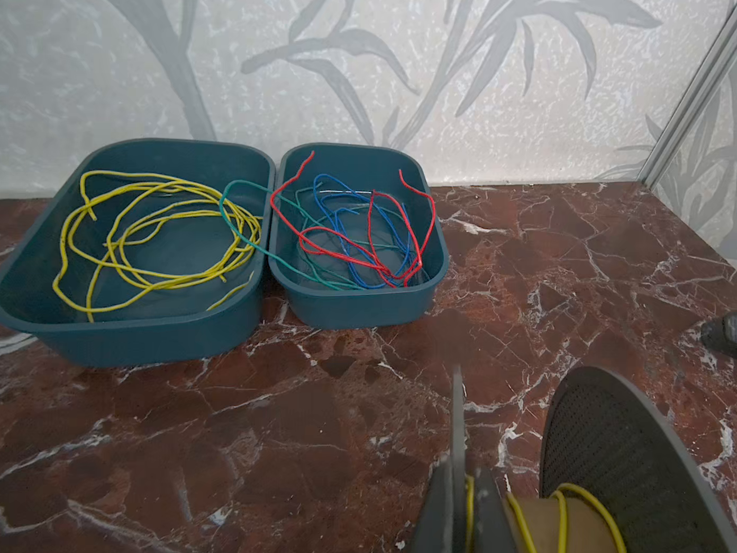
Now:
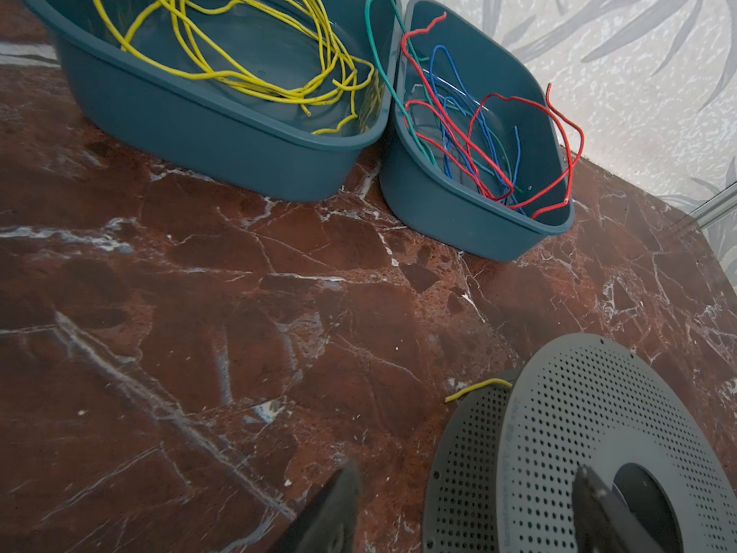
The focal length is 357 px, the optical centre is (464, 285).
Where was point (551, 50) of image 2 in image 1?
[425, 122]
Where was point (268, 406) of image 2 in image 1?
[219, 512]
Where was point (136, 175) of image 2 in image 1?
[108, 384]
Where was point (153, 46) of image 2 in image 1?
[107, 292]
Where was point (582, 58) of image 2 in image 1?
[454, 113]
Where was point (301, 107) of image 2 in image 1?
[220, 277]
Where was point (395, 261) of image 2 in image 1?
[314, 361]
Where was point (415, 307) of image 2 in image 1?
[335, 391]
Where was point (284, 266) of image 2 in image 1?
[222, 403]
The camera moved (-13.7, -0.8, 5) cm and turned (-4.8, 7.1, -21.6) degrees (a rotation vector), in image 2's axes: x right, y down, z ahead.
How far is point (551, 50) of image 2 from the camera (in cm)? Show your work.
Same point in image 1: (425, 122)
Lens distortion: small, but non-square pixels can throw off triangulation
Depth ≈ 46.0 cm
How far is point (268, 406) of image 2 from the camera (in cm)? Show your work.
Same point in image 1: (219, 512)
Lens distortion: small, but non-square pixels can throw off triangulation
Depth ≈ 17.6 cm
